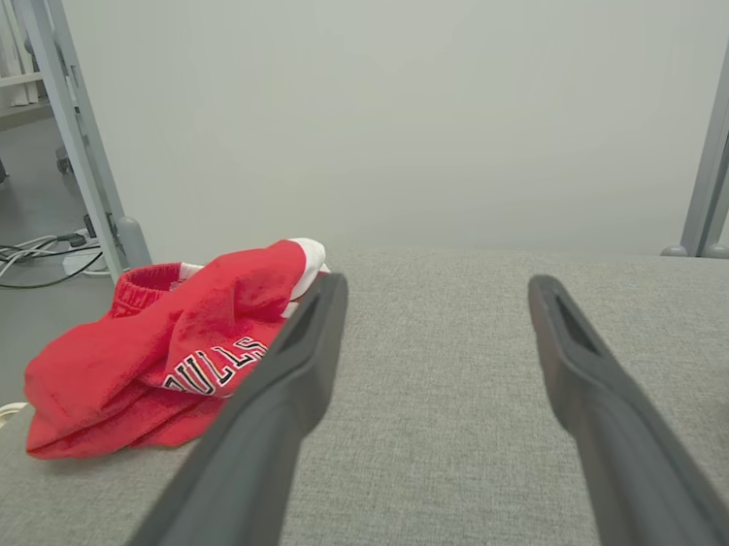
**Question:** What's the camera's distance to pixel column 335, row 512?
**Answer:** Depth: 23.4 centimetres.

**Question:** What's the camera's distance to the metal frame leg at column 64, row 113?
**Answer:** Depth: 96.4 centimetres.

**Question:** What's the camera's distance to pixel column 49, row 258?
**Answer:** Depth: 139.3 centimetres.

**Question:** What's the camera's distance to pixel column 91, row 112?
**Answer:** Depth: 86.9 centimetres.

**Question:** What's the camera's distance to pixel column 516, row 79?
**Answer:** Depth: 63.0 centimetres.

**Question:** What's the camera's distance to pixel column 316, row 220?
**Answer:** Depth: 84.2 centimetres.

